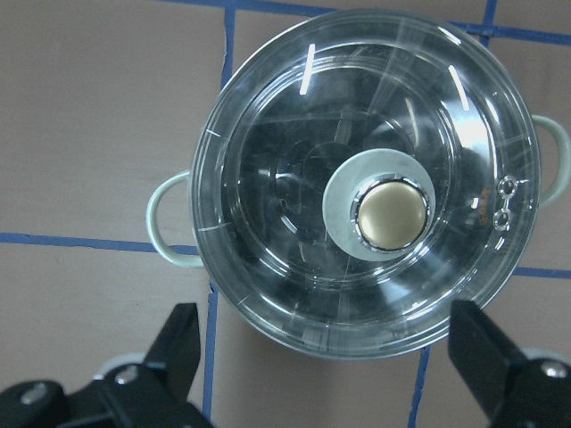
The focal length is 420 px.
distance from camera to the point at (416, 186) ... 227 mm.
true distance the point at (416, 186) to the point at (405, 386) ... 339 mm.
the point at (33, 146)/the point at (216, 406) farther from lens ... The point at (216, 406).
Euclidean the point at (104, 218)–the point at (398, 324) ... 299 mm.
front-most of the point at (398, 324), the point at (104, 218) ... The point at (398, 324).
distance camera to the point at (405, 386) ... 481 mm.
